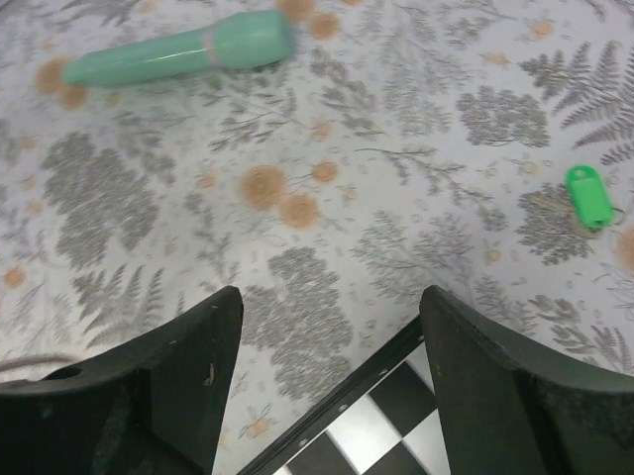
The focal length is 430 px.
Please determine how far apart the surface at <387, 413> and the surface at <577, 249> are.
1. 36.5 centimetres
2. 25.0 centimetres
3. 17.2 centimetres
3. 17.2 centimetres
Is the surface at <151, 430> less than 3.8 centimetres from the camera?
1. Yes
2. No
2. No
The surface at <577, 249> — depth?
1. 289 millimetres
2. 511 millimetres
1. 289 millimetres
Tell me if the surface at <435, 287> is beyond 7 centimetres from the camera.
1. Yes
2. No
1. Yes
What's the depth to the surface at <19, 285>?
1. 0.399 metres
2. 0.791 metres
1. 0.399 metres
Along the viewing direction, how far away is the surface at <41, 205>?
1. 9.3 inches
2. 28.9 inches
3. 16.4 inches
3. 16.4 inches
